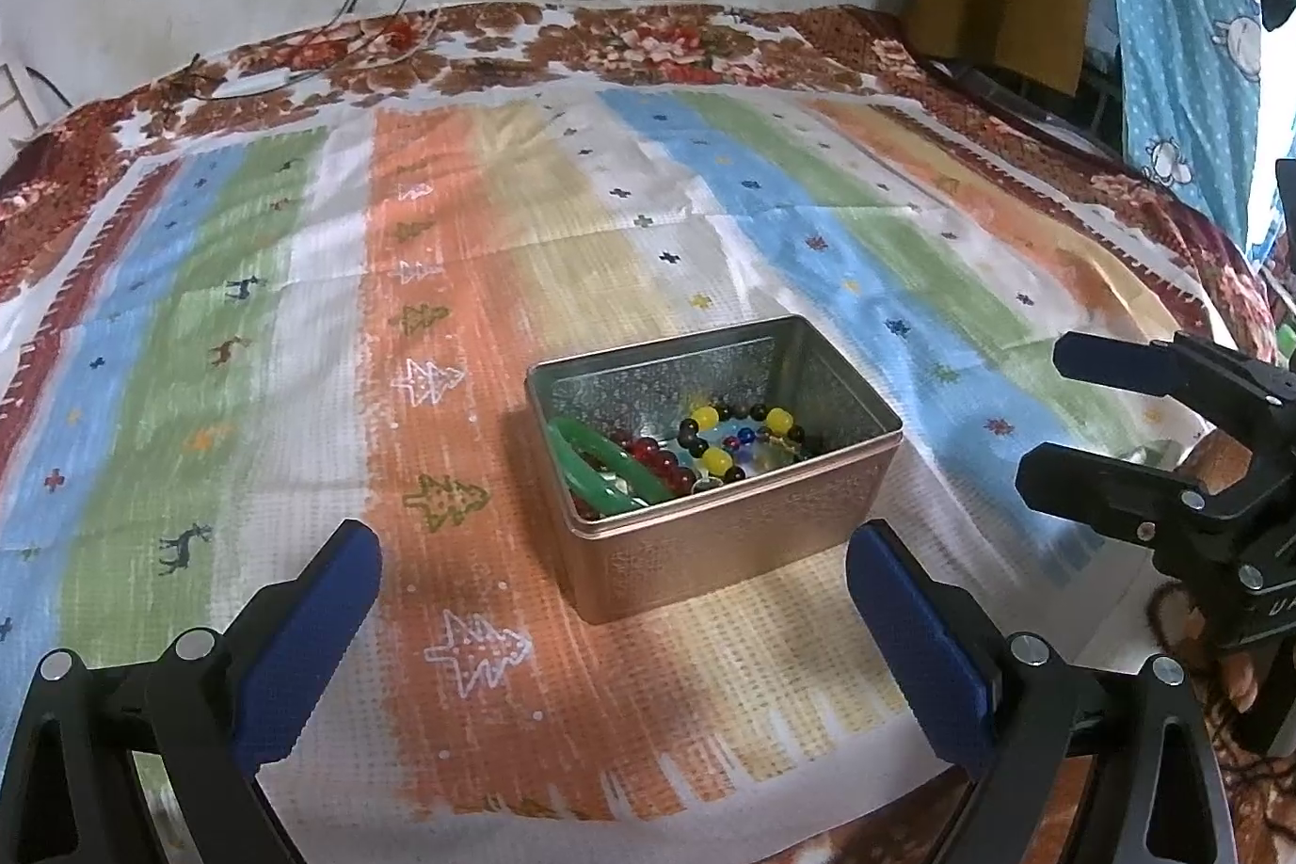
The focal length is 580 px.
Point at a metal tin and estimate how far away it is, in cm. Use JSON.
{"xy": [631, 563], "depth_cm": 20.1}
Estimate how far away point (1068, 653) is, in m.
0.191
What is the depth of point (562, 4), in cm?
100.1
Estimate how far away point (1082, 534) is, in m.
0.242
